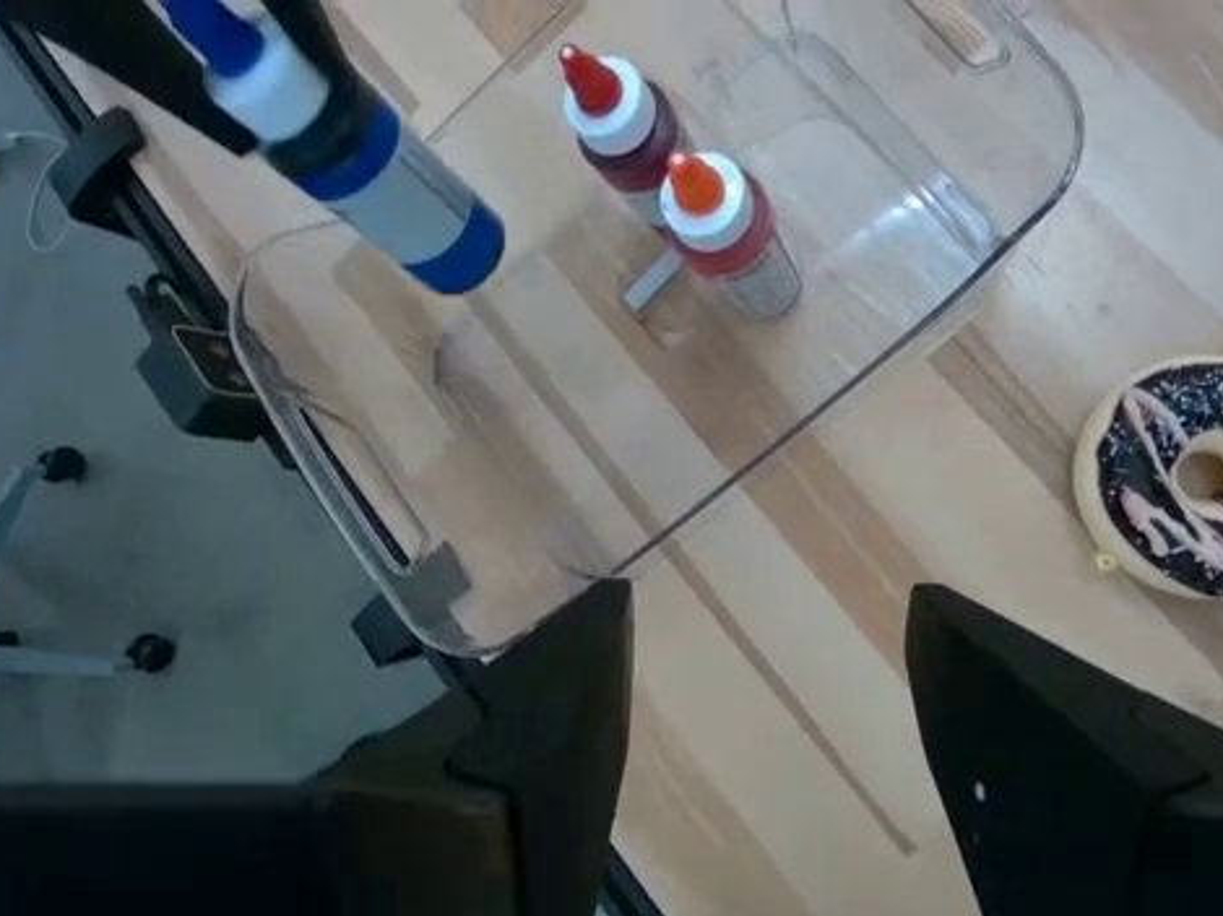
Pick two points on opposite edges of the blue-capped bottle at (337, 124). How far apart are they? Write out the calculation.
Physical span ≈ 3.2 cm
Edges: (292, 180), (368, 88)
Span in the image = sqrt((368 - 292)^2 + (180 - 88)^2) = 119 px
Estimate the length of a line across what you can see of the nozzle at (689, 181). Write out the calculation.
Physical span ≈ 1.9 cm
Edges: (669, 161), (715, 207)
Span in the image = sqrt((715 - 669)^2 + (207 - 161)^2) = 65 px
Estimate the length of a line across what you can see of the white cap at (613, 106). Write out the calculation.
Physical span ≈ 2.6 cm
Edges: (581, 134), (644, 81)
Span in the image = sqrt((644 - 581)^2 + (134 - 81)^2) = 82 px
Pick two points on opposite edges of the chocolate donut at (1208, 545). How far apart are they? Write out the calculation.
Physical span ≈ 8.0 cm
Edges: (1213, 360), (1213, 597)
Span in the image = 597 - 360 = 237 px
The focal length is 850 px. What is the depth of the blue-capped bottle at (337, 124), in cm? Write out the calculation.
Depth = focal length * physical span / span in the image = 850 * 3.2 / 119 = 22.9 cm
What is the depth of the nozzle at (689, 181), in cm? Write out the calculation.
Depth = focal length * physical span / span in the image = 850 * 1.9 / 65 = 24.8 cm
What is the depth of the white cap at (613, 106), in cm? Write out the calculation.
Depth = focal length * physical span / span in the image = 850 * 2.6 / 82 = 27.0 cm
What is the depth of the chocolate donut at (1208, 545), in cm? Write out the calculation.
Depth = focal length * physical span / span in the image = 850 * 8.0 / 237 = 28.7 cm
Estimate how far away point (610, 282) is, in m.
0.376
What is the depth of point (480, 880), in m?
0.053
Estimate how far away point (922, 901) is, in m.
0.328
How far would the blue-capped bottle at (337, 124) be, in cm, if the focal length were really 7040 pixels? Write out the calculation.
Depth = focal length * physical span / span in the image = 7040 * 3.2 / 119 = 189.3 cm
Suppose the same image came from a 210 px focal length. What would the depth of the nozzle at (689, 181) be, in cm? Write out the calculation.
Depth = focal length * physical span / span in the image = 210 * 1.9 / 65 = 6.1 cm
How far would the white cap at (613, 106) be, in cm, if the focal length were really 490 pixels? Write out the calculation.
Depth = focal length * physical span / span in the image = 490 * 2.6 / 82 = 15.5 cm
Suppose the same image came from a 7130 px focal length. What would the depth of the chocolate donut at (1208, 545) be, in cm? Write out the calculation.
Depth = focal length * physical span / span in the image = 7130 * 8.0 / 237 = 240.7 cm
